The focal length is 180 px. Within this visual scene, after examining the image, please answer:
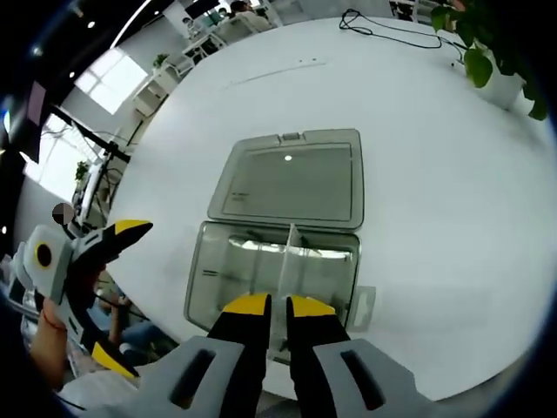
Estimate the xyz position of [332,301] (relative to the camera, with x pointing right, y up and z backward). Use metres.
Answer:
(0.051, -0.084, -0.155)

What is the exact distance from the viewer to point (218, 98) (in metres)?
0.383

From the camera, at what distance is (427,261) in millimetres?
131

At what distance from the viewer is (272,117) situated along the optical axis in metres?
0.273

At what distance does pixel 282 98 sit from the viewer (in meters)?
0.285

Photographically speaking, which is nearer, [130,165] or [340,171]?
[340,171]

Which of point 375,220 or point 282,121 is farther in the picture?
point 282,121

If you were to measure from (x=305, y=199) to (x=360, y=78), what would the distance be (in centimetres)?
26.4

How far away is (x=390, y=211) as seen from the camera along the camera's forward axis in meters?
0.163

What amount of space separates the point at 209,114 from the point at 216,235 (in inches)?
12.60

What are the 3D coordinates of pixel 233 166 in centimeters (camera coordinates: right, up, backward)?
(-5.8, 5.9, -22.5)

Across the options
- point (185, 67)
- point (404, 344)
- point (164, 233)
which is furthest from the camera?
point (185, 67)

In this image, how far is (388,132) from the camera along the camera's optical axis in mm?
190

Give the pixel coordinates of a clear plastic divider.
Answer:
(286, 258)

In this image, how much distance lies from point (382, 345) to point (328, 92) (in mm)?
352

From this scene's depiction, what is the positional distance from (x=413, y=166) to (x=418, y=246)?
3.60 inches

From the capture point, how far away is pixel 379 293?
0.468ft

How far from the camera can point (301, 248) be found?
0.184m
